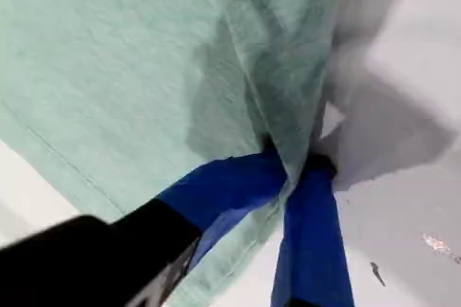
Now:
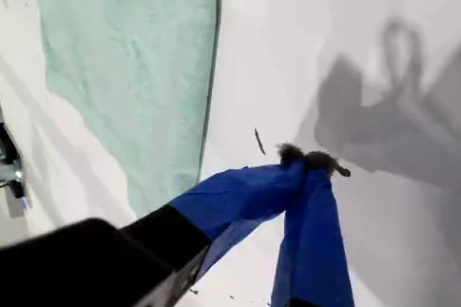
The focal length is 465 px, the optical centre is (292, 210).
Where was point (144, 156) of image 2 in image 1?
[112, 187]
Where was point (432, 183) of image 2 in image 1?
out of view
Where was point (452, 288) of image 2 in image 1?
out of view
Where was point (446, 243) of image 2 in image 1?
out of view
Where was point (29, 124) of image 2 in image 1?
out of view
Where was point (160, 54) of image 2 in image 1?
[151, 81]
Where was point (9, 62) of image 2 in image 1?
out of view
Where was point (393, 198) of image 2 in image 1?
out of view
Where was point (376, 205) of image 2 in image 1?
out of view
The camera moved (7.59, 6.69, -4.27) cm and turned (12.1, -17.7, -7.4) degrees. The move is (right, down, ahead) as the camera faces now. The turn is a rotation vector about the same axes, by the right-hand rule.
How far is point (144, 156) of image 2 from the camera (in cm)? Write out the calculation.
Match in image 1: (112, 187)
Lens distortion: small
With the camera's turn undone = (112, 187) rotated by (-12.1, 17.7, 7.4) degrees = (261, 272)
Parallax in x = 261 - 144 = 117 px
Pixels from centre = 261 - 292 = -31 px
Depth = (focal length · move right - pixels from centre · move ahead) / parallax = (465 · 7.59 - (-31) · (-4.27)) / 117 = (3529.35 - 132.37) / 117 = 3396.98 / 117 = 29.0 cm
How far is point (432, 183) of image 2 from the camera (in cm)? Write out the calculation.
Match in image 1: out of view, so can't triangulate
Depth ≈ 15.2 cm
